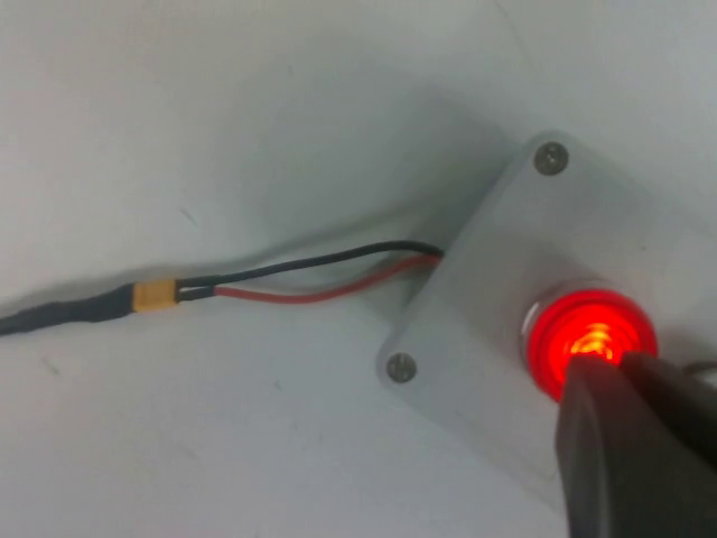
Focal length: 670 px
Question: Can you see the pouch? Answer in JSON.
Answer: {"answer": false}

Question: Camera distance of the button? Answer in inches. Answer in JSON.
Answer: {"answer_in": 5.7}

Question: Find the distance between the spot at <127, 404> and the spot at <576, 31>. Answer in inches. Answer in JSON.
Answer: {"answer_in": 8.0}

Question: Estimate the camera's range to the spot at <271, 429>. Answer in inches. Answer in JSON.
Answer: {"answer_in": 9.7}

